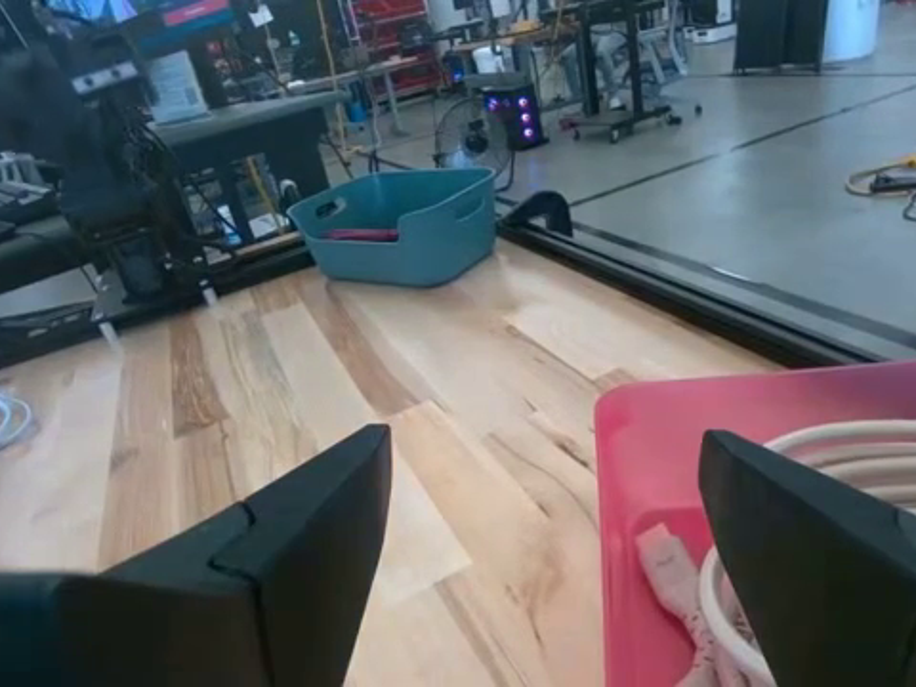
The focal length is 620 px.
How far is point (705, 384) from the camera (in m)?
0.27
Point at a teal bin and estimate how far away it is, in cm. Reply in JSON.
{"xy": [436, 241], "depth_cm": 57.5}
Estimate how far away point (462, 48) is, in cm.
530.6
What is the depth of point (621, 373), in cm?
41.0
